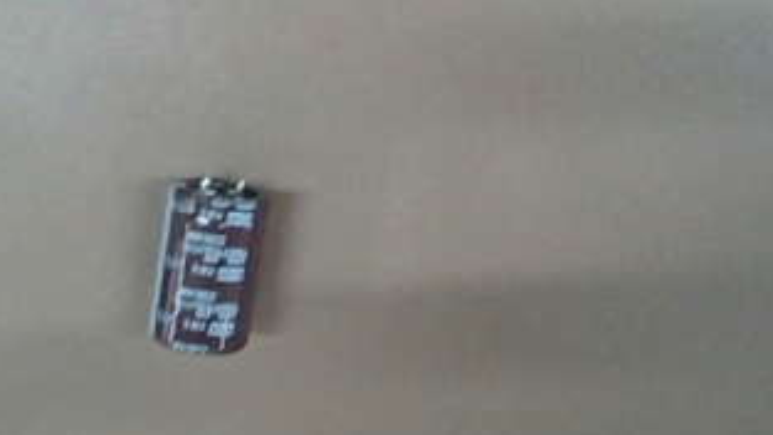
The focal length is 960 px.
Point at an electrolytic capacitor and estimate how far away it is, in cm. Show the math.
Location: (213, 233)
Edges: (197, 351), (220, 180)
Size in pixels = sqrt((220 - 197)^2 + (351 - 180)^2) = 173 px
Physical size ≈ 4.9 cm
Depth = focal length * physical size / size in pixels = 960 * 4.9 / 173 = 27.2 cm
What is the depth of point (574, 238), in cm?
29.0
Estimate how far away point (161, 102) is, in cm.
29.1
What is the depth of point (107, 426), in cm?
30.8
